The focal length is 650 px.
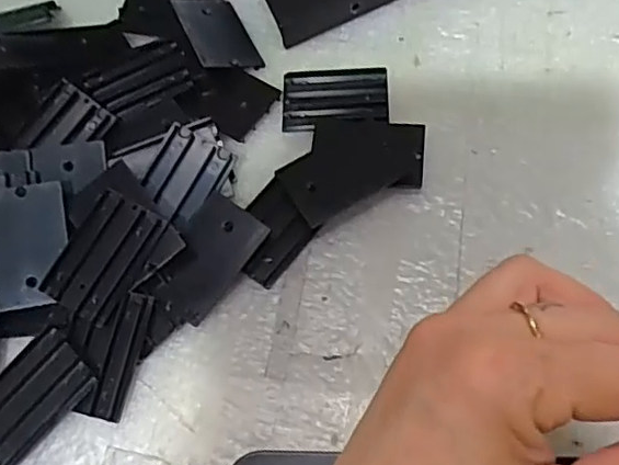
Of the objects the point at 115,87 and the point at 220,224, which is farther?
the point at 115,87

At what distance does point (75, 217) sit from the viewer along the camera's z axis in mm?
297

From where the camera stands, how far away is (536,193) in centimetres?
30.6

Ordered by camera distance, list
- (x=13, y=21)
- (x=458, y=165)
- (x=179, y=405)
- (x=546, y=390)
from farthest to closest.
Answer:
1. (x=13, y=21)
2. (x=458, y=165)
3. (x=179, y=405)
4. (x=546, y=390)

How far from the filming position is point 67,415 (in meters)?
0.28

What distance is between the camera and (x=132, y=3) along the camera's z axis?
14.78 inches

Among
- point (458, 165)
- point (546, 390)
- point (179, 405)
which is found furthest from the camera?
point (458, 165)

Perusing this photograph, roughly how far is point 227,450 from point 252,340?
0.05 metres

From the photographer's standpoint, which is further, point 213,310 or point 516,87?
point 516,87

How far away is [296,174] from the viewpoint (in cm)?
30.9

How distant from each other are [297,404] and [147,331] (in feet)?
0.24

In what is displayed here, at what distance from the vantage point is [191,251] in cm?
29.4

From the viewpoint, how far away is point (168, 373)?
0.28 meters

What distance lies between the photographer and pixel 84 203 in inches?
11.83

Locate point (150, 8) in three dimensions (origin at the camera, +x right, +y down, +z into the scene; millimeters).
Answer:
(-91, -128, 373)

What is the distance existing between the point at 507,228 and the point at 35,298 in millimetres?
217

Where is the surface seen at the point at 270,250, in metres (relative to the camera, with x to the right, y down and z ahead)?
(-0.018, 0.008, 0.300)

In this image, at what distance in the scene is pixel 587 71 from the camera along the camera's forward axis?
0.33m

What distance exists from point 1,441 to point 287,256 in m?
0.14

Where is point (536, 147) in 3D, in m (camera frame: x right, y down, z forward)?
(0.112, -0.042, 0.317)

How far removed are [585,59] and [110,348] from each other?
0.28 metres
